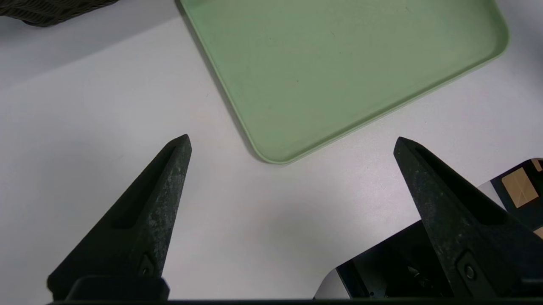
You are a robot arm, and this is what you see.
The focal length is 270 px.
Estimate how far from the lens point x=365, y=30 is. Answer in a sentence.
Point x=365, y=30 has a depth from the camera of 35.9 centimeters.
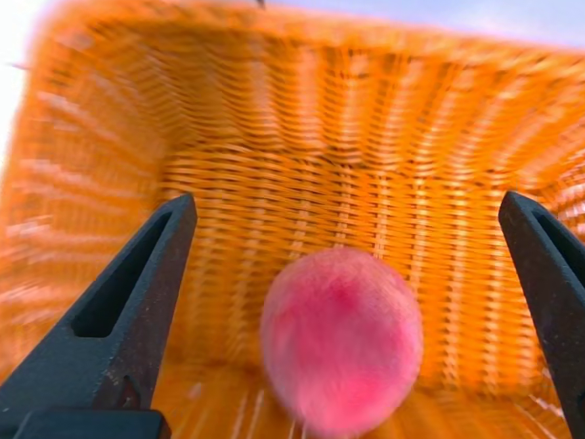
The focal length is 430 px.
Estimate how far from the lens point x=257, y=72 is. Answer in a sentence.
Point x=257, y=72 has a depth from the camera of 19.8 centimeters.
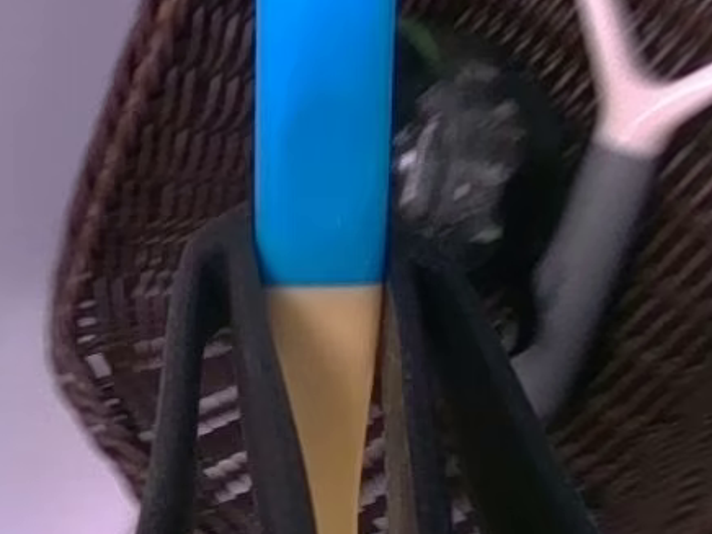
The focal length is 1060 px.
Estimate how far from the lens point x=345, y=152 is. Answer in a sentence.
Point x=345, y=152 has a depth from the camera of 11.9 centimeters.
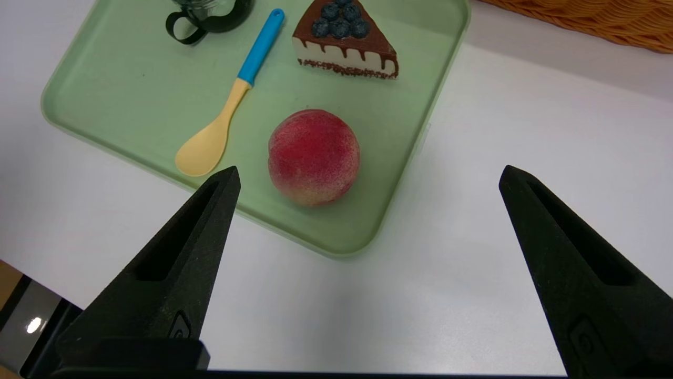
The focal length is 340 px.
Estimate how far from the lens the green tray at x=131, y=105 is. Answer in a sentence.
The green tray at x=131, y=105 has a depth from the camera of 35.0 centimeters.
